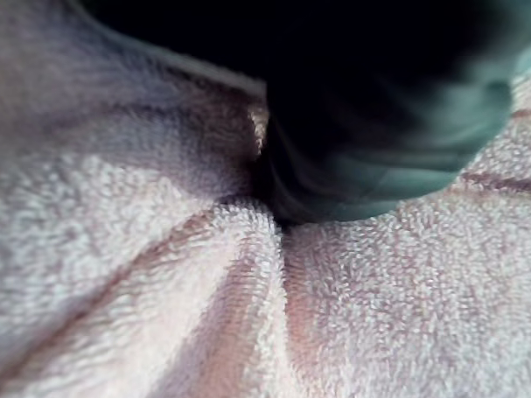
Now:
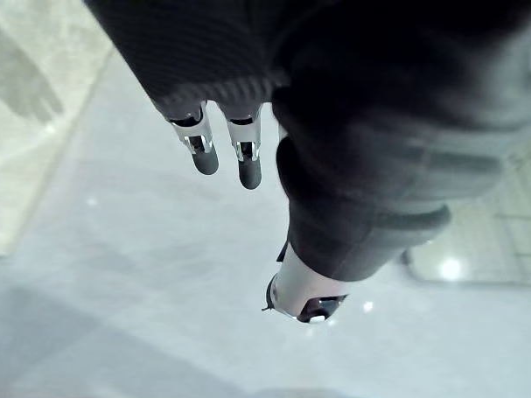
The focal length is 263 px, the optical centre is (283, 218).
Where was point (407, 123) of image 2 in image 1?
on the gripper
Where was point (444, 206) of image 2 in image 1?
moved
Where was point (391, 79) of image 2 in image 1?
on the gripper
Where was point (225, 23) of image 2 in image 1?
moved
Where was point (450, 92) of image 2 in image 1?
on the gripper
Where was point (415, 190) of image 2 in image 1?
moved
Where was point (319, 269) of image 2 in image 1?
on the gripper
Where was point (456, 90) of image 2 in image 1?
on the gripper
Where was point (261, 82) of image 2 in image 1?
moved
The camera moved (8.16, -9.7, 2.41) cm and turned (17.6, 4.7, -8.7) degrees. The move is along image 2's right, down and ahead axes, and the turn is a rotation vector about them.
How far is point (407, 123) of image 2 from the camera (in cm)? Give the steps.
In image 1: it moves with the camera, so can't triangulate
Depth ≈ 5.5 cm
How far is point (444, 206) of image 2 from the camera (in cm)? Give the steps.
In image 1: it moved, so can't triangulate
Depth ≈ 7.2 cm
